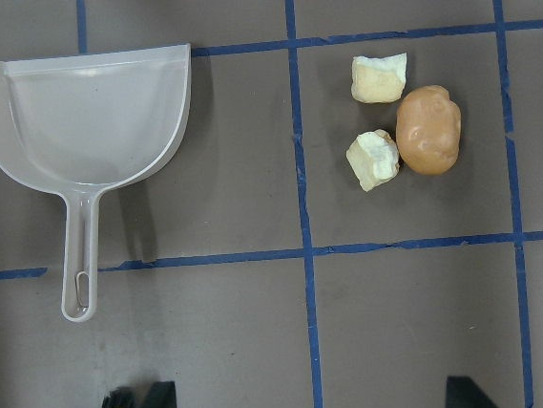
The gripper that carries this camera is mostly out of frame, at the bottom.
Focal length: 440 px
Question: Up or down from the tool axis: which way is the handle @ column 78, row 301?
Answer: down

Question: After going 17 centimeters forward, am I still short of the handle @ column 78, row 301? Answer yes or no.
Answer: Yes.

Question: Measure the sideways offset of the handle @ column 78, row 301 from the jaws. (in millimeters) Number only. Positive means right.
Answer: -204

